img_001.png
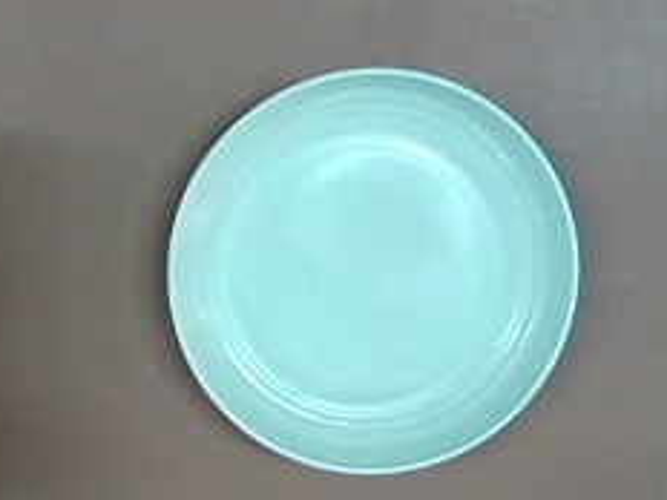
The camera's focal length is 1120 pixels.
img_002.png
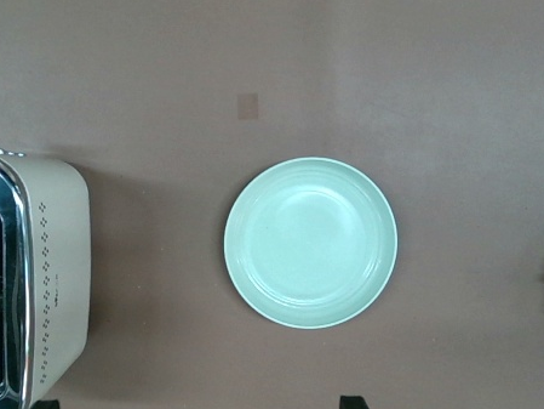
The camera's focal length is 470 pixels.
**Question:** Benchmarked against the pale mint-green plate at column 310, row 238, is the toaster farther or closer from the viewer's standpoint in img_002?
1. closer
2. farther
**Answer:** 1

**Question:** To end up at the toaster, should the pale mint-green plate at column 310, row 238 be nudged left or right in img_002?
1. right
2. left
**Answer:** 2

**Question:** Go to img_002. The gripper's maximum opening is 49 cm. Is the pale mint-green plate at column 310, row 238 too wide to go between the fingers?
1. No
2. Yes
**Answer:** 1

